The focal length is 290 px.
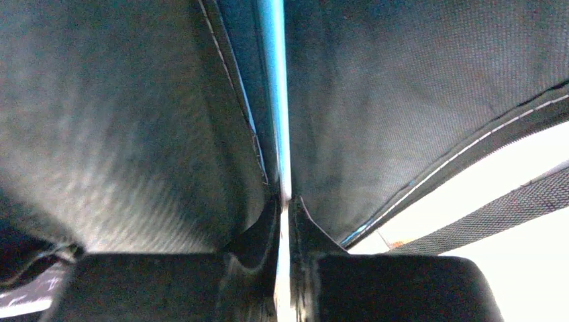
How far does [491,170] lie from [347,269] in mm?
199

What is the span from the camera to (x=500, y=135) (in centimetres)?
16.9

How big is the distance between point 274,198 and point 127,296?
0.103 m

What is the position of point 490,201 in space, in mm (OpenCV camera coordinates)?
(136, 25, 191)

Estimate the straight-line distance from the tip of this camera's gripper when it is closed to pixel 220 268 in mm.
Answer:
117

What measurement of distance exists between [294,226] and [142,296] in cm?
7.1

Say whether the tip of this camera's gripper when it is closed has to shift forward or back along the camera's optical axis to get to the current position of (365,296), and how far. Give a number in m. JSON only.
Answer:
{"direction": "back", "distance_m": 0.119}

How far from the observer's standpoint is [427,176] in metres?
0.197

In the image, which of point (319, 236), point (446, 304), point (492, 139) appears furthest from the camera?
point (492, 139)

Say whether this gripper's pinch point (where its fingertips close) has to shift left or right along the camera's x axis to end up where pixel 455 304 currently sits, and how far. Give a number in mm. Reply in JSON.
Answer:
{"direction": "right", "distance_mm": 18}

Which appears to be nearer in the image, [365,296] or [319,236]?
[365,296]

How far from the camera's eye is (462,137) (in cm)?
17.7

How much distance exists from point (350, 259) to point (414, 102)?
6.51 inches

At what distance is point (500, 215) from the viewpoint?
0.619ft

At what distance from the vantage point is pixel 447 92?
16.5cm

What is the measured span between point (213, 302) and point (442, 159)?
0.193 meters

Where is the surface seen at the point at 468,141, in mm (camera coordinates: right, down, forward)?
(111, -14, 177)

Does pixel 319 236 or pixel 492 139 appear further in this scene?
pixel 492 139

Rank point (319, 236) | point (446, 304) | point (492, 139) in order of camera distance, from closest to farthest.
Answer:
point (446, 304) → point (319, 236) → point (492, 139)

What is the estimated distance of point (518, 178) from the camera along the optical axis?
17.5 cm

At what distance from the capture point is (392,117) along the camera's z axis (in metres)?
0.185

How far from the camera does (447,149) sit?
18.4 cm

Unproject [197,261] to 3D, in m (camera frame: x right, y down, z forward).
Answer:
(-0.010, 0.011, 0.033)

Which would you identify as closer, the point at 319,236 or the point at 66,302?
the point at 66,302

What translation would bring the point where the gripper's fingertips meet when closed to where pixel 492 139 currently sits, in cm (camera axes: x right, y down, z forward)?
(12.3, -3.3, 2.2)

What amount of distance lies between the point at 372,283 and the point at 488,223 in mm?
210

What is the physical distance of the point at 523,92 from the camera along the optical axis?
0.149 m
